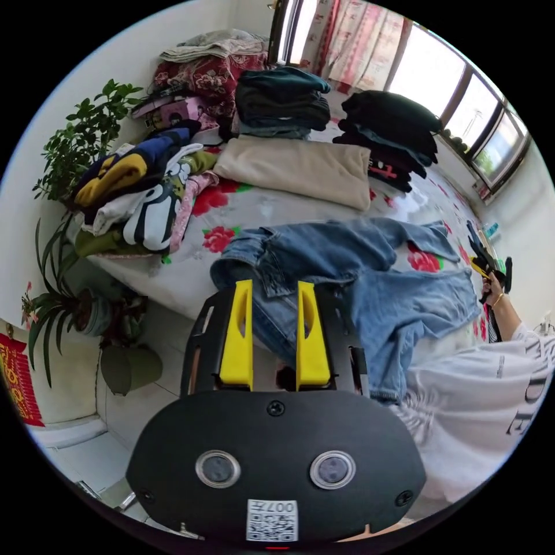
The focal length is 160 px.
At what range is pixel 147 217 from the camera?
23.0 cm

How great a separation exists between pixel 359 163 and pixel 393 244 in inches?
13.60

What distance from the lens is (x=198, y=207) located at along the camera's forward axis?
1.297 feet

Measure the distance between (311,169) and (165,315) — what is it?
1319 millimetres

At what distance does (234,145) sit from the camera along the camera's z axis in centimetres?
45.9

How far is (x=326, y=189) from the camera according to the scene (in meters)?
0.44

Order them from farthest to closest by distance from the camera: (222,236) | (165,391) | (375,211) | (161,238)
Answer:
(165,391), (375,211), (222,236), (161,238)

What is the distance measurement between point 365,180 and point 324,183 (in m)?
0.19

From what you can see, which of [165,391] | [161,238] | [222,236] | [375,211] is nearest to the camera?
[161,238]

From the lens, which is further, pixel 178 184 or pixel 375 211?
pixel 375 211

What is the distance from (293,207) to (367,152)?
0.41m

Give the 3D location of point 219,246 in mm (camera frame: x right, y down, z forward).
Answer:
(-140, -83, 358)

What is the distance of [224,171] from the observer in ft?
1.30

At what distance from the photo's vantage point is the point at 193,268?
1.076ft

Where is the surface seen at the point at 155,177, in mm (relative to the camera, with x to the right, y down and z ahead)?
(-214, -181, 196)

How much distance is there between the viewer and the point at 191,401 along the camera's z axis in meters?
0.04

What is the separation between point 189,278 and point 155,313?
1102 millimetres

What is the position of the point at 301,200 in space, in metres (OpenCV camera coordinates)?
(0.064, -0.246, 0.451)

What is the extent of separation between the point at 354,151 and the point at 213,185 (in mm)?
528

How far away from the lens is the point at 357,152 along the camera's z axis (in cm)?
45.9

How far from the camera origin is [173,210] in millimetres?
280

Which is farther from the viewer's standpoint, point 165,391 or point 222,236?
point 165,391

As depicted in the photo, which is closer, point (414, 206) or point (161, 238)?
point (161, 238)
